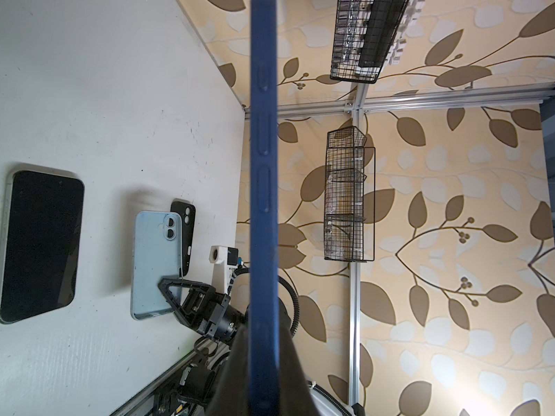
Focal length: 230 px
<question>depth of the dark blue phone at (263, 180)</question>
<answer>Around 2.5 inches.</answer>
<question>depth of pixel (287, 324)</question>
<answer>Around 17.6 inches.</answer>
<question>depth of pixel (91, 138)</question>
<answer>Around 11.8 inches.</answer>
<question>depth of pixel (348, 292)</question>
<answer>Around 30.4 inches.</answer>
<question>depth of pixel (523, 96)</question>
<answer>Around 29.3 inches.</answer>
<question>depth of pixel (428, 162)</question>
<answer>Around 30.9 inches.</answer>
